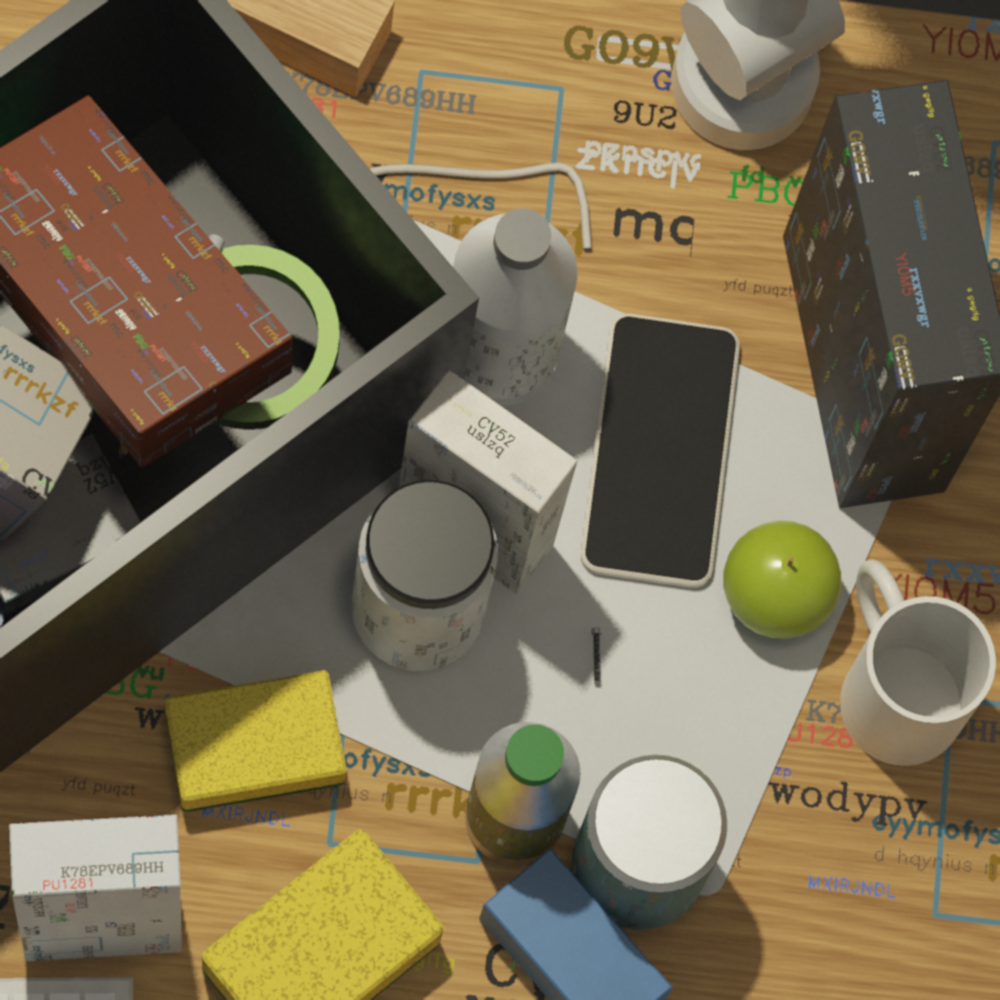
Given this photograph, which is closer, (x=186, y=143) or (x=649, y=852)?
(x=649, y=852)

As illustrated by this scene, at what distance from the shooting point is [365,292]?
2376 mm

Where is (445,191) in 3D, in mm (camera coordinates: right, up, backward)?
(-31, 177, -2495)

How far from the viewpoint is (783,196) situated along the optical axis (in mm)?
2508

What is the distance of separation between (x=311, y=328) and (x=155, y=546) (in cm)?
29.4

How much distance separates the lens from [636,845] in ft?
7.470

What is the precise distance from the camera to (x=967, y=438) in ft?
7.743

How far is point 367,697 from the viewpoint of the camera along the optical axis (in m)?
2.403

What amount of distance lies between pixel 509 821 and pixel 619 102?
0.467 meters

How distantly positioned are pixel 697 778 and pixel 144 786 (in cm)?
31.3

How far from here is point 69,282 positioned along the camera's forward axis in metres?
2.239

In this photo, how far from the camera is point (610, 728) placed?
240.8 centimetres

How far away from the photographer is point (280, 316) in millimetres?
2461

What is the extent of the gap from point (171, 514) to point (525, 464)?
19.9 centimetres

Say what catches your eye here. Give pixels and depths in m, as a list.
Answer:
- phone (660,451): 2.448 m
- sponge (328,933): 2.325 m

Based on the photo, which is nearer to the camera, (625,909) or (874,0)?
(625,909)

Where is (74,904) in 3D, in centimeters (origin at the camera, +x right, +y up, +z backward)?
(-21.7, -20.6, -221.3)

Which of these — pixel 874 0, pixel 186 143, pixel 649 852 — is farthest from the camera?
pixel 874 0
